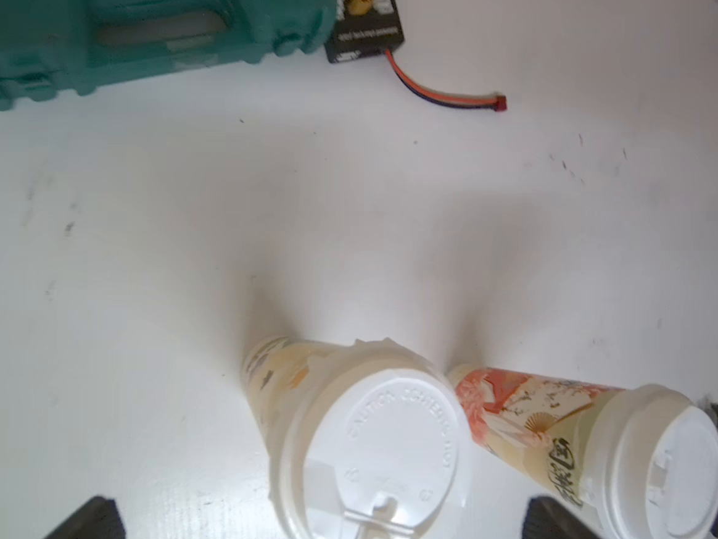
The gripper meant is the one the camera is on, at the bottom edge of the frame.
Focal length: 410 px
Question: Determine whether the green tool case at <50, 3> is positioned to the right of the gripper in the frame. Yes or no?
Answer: No

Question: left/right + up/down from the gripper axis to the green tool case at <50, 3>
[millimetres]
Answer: left: 150, then up: 115

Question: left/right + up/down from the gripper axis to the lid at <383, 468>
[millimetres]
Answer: right: 24, then down: 51

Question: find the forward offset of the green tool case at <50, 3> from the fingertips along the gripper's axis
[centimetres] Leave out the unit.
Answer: 20.5

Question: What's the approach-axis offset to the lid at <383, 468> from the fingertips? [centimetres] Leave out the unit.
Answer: 5.7

